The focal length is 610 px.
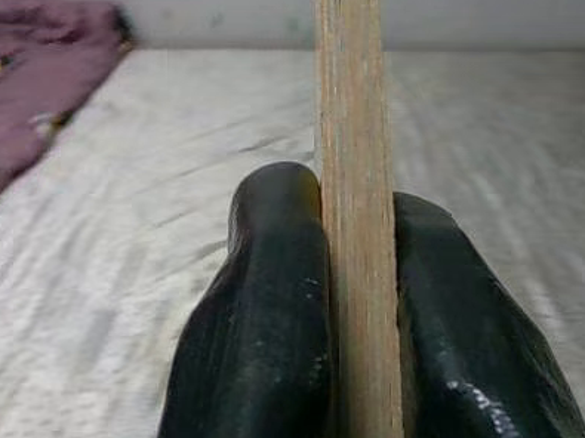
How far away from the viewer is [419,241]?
0.251 feet

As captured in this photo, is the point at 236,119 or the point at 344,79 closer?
the point at 344,79

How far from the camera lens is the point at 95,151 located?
99.2cm

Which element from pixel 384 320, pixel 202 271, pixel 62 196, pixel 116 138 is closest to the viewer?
pixel 384 320

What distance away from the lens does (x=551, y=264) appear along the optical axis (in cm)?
74.4

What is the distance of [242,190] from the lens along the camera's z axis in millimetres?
97

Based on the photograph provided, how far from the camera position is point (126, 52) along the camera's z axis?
1.425m

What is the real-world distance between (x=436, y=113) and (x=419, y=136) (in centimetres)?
11.9

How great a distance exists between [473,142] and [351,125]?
0.991 meters

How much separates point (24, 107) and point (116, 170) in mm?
283

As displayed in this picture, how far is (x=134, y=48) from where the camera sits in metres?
1.456

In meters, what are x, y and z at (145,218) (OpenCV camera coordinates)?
(-0.201, -0.002, 0.830)

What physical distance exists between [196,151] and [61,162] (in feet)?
0.698

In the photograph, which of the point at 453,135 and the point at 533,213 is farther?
the point at 453,135

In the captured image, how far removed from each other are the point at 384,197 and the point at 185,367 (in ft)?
0.102

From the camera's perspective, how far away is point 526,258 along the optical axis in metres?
0.751

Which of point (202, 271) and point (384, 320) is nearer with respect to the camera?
point (384, 320)

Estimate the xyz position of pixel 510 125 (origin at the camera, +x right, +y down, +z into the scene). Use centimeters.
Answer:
(39.2, -17.0, 107.8)

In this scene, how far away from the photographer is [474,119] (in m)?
1.097

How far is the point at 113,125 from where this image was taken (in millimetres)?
1083

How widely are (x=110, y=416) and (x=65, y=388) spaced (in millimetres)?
61

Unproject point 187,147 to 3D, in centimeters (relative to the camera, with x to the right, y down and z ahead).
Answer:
(-17.7, -12.0, 100.3)

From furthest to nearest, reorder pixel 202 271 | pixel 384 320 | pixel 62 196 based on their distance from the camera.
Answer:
pixel 62 196 > pixel 202 271 > pixel 384 320
